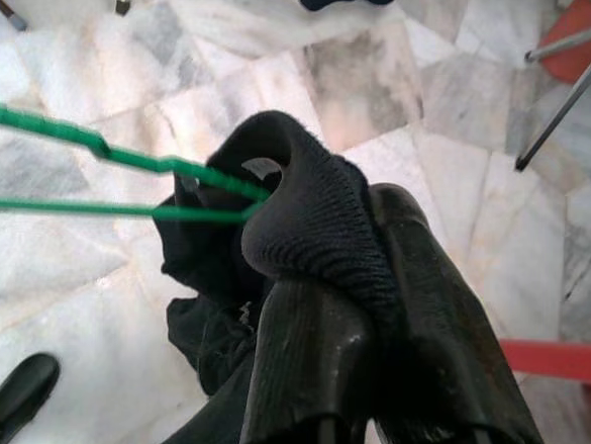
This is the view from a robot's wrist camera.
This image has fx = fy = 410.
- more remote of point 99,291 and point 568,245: point 568,245
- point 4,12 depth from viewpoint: 0.883 meters
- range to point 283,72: 1.010 meters
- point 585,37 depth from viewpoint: 0.962 meters
